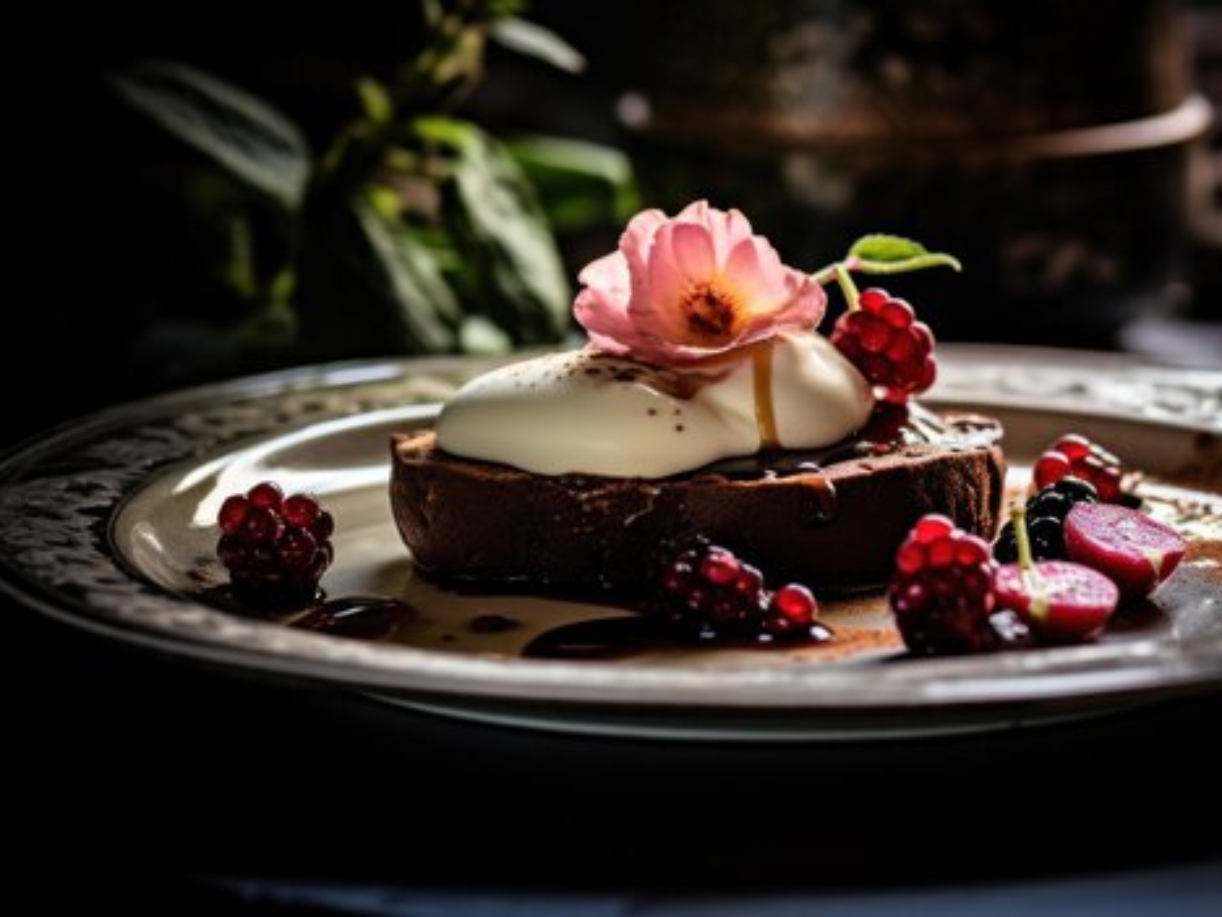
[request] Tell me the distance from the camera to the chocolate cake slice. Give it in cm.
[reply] 52.4cm.
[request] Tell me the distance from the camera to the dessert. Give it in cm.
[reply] 53.0cm.
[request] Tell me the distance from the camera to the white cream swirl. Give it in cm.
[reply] 52.9cm.
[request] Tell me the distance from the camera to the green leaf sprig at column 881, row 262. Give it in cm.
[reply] 55.0cm.
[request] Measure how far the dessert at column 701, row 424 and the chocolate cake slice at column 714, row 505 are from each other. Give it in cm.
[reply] 1.4cm.
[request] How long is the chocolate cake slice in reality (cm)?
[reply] 9.6cm.
